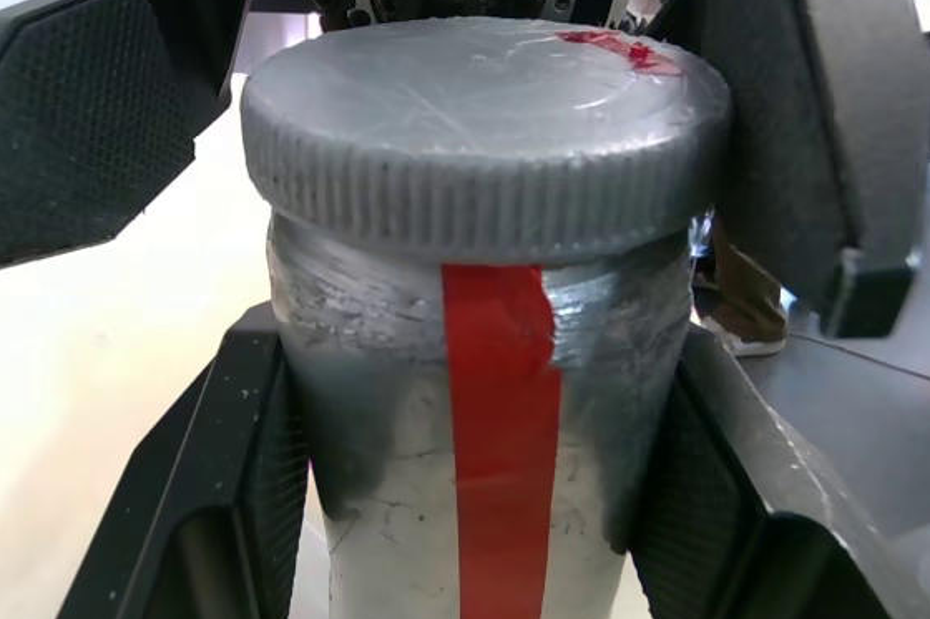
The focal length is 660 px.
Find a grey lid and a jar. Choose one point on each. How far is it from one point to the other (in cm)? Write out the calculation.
Grey lid: pixel (484, 113), depth ≈ 5.8 cm
Jar: pixel (376, 433), depth ≈ 6.5 cm
Offset across the image ≈ 3.2 cm
Depth offset = 6.5 - 5.8 = 0.7 cm
Straight-line distance = sqrt(offset across the image^2 + depth offset^2) = sqrt(3.2^2 + 0.7^2) = 3.3 cm
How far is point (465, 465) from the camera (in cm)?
6.4
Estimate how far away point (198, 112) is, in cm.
9.2
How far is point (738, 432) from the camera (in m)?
0.061
